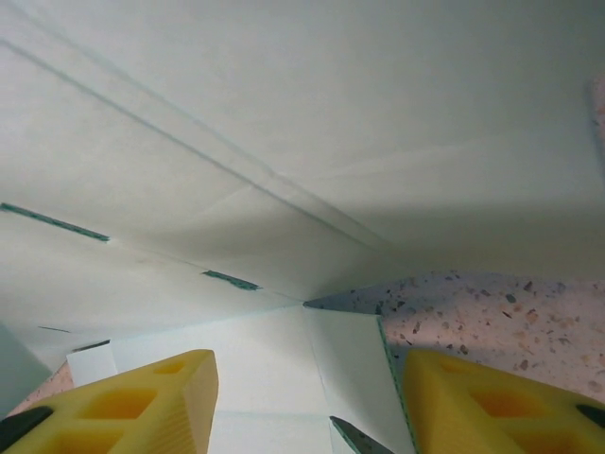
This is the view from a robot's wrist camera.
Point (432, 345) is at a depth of 14 cm.
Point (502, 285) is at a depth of 13 cm.
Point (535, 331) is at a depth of 12 cm.
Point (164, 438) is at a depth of 6 cm.
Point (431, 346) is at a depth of 14 cm.
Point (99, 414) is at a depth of 7 cm.
